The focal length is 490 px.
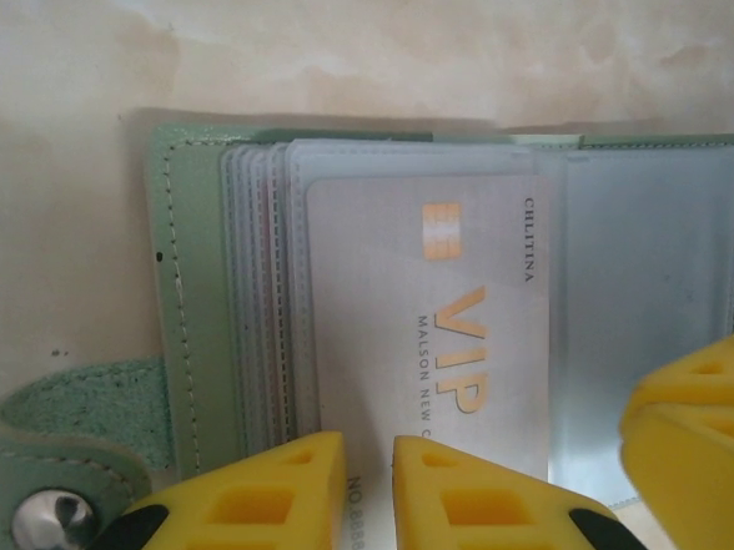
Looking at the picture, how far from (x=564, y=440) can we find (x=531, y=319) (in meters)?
0.038

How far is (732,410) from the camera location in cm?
8.3

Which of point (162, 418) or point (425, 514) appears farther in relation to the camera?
point (162, 418)

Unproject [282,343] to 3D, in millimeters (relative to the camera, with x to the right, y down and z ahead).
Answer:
(-16, 13, 91)

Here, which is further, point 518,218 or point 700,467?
point 518,218

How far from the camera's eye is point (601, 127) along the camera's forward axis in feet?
0.444

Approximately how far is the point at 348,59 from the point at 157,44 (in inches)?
1.47

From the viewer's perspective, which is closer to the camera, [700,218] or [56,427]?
[56,427]

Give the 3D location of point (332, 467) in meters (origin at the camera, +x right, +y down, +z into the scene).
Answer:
(-0.005, 0.030, 0.077)

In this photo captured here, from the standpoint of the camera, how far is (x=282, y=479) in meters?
0.071

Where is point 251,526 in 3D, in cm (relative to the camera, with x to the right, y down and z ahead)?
(-1.4, 3.1, 5.9)

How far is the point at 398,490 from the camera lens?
0.258 feet

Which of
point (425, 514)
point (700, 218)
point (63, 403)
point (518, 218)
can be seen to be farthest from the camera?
point (700, 218)

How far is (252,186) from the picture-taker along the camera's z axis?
8.9 centimetres

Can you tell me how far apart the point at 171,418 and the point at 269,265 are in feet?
0.107

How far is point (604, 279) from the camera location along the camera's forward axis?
0.404 ft

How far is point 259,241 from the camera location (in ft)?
0.294

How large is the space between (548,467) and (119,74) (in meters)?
0.127

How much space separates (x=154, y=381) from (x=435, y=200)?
62 millimetres

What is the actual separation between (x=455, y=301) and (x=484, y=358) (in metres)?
0.016

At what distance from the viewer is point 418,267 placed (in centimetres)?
9.6

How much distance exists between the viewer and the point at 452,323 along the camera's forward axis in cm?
10.1

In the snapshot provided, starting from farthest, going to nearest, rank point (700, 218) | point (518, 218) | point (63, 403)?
point (700, 218) > point (518, 218) > point (63, 403)
